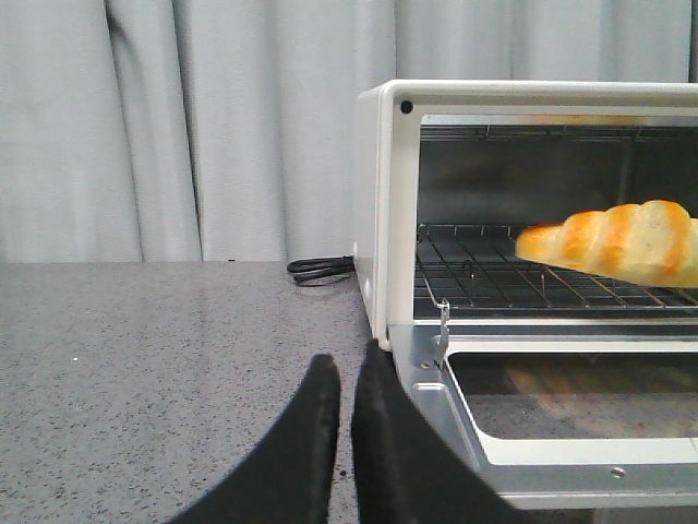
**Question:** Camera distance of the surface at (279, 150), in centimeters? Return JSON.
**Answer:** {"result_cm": 66.1}

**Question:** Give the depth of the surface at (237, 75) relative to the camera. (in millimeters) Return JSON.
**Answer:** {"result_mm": 621}

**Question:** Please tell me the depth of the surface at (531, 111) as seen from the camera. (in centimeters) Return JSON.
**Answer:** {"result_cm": 33.0}

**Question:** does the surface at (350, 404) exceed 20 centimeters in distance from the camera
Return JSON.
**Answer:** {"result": false}

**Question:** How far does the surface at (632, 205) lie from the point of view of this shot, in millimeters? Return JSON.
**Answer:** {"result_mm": 359}

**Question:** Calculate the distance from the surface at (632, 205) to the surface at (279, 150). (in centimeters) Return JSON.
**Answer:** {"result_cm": 41.7}

